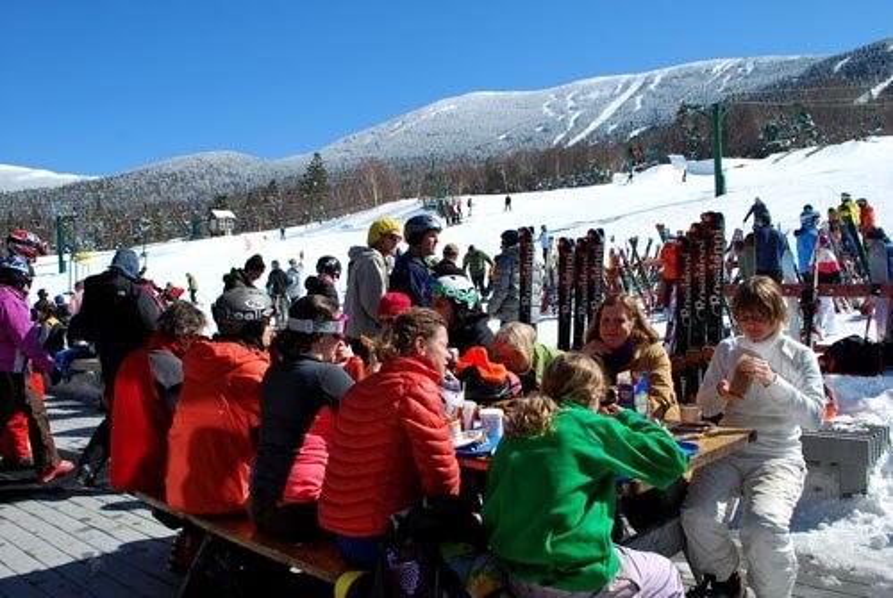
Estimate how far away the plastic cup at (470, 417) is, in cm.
351.2
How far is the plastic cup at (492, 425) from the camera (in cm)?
343.9
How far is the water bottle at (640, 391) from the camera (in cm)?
349.8
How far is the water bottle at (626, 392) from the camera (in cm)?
346.5
